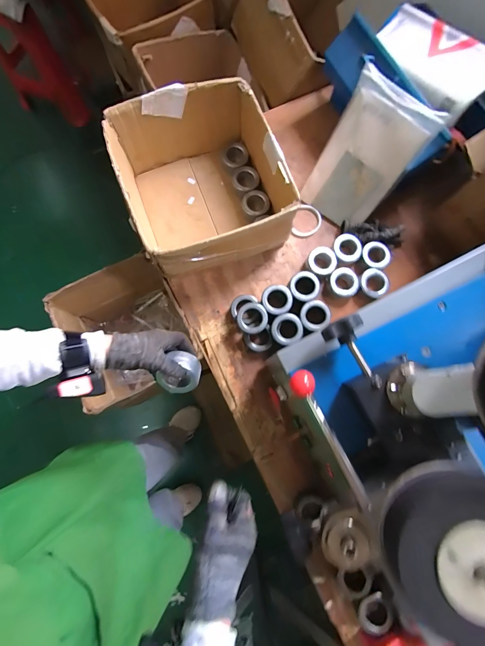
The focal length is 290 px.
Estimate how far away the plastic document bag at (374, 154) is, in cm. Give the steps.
Endpoints: (408, 94), (325, 217)
Physical size ≈ 34.3 cm
Apparent size = √((408 - 325)² + (217 - 94)²) = 148 px
Distance = focal length × physical size / apparent size = 290 × 34.3 / 148 = 67.2 cm
